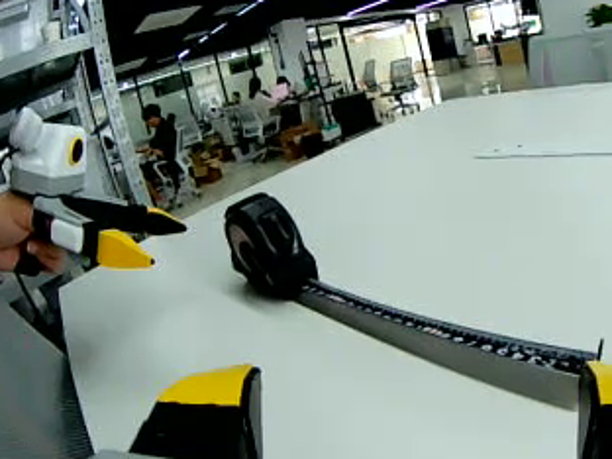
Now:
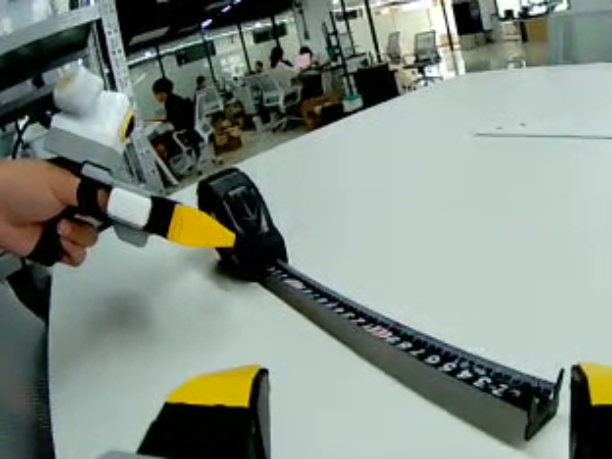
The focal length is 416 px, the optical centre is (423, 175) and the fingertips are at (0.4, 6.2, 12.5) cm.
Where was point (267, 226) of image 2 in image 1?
[299, 247]
